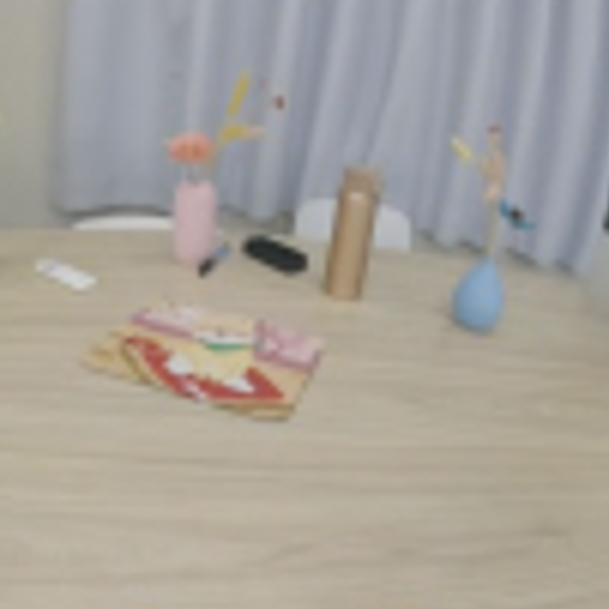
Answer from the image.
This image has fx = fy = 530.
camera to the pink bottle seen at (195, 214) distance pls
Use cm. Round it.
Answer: 85 centimeters
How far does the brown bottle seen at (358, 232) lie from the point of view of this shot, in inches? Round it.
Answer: 32 inches
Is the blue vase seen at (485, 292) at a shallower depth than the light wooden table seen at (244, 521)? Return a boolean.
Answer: false
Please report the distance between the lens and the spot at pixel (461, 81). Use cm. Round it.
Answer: 140 centimeters
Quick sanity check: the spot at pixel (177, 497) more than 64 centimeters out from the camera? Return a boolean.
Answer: false
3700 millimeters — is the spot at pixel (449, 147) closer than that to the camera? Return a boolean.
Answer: true
